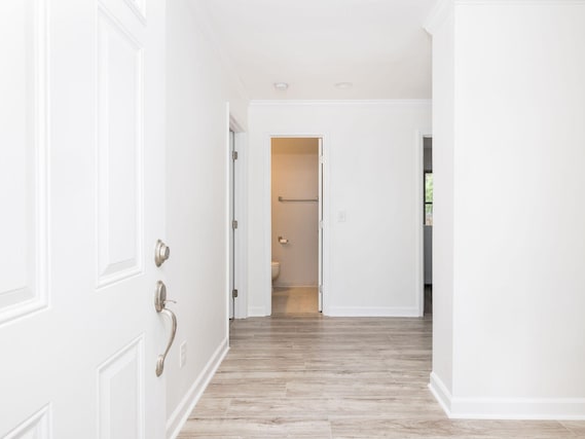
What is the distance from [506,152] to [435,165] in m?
0.45

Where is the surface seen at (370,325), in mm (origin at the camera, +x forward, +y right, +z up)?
(4058, 792, -1071)

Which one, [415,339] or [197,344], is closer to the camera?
[197,344]

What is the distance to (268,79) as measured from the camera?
3726mm

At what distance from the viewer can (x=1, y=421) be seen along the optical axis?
54cm

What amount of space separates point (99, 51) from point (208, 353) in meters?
2.29

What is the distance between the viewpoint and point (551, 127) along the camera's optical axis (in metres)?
2.17

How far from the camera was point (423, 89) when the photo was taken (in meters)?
4.01

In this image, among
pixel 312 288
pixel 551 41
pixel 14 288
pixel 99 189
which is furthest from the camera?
pixel 312 288

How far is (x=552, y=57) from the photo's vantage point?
2.17 m

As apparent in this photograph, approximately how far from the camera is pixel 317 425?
6.94ft

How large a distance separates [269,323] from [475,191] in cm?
264

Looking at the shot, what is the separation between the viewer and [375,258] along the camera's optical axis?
444 cm

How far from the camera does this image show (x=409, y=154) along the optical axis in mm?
4431

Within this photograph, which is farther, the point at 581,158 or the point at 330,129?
the point at 330,129

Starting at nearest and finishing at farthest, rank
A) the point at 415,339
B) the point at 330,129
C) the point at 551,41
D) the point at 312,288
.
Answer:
the point at 551,41
the point at 415,339
the point at 330,129
the point at 312,288

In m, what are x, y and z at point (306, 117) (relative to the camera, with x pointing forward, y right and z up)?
(4.45, 0.16, 1.13)

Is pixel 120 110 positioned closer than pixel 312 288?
Yes

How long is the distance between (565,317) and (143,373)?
2.22m

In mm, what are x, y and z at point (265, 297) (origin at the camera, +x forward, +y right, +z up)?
(4498, -295, -870)

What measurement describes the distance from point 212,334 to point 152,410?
1822 mm

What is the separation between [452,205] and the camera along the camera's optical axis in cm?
221

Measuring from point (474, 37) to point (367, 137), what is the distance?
2.28m
